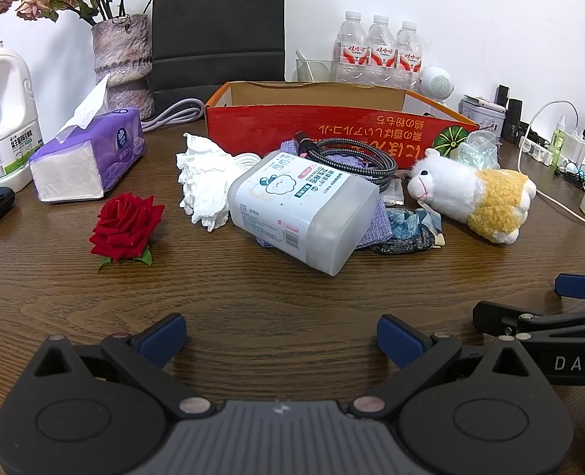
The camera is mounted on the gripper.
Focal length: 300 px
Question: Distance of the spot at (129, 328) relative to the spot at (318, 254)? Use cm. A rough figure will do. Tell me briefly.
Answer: roughly 12 cm

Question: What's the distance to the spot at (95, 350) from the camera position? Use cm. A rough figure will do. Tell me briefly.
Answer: 8 cm, roughly.

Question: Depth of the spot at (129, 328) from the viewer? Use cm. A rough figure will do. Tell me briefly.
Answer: That's 15 cm.

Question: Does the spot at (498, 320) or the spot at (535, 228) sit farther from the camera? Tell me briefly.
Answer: The spot at (535, 228) is farther.

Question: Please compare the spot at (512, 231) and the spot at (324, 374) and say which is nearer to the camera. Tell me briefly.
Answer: The spot at (324, 374) is closest.

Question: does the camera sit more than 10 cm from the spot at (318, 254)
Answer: yes

